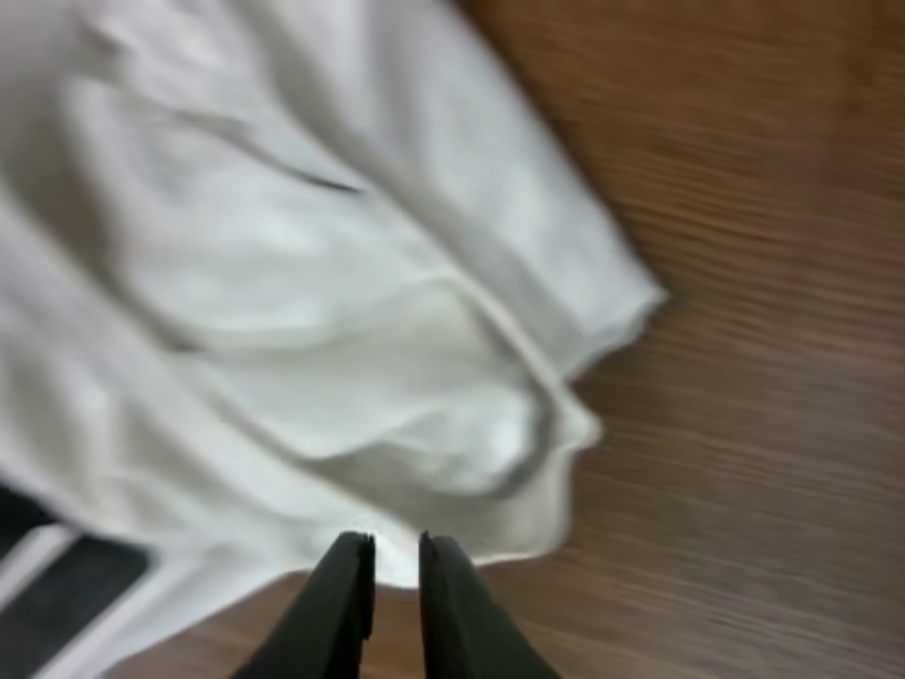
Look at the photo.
- gap between jaw tips and the white cloth @ (x=289, y=323)? Answer in m.
- 0.099 meters
